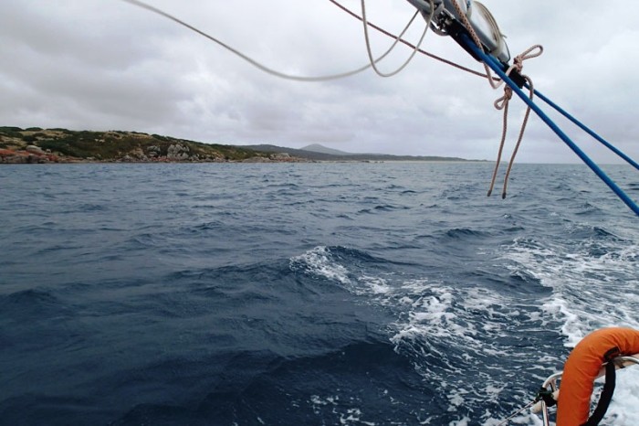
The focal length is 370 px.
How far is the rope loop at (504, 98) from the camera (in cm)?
367.9
